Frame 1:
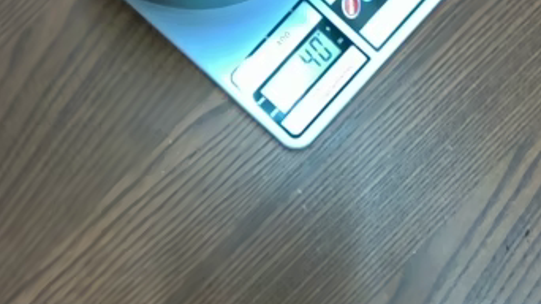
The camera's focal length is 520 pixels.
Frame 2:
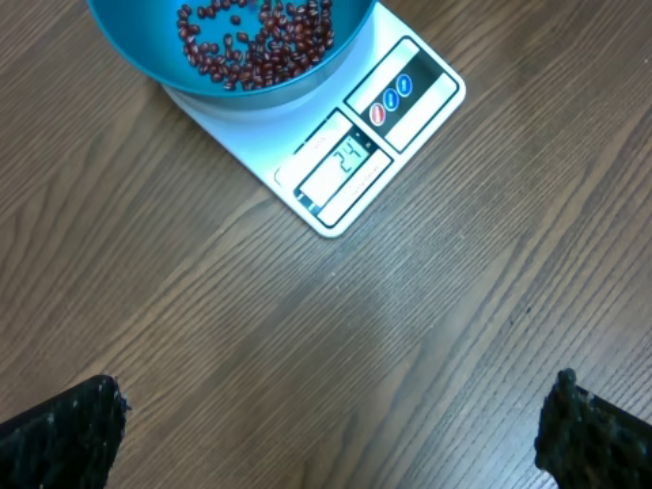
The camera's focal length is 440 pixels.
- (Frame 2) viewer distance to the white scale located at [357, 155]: 31.2 cm
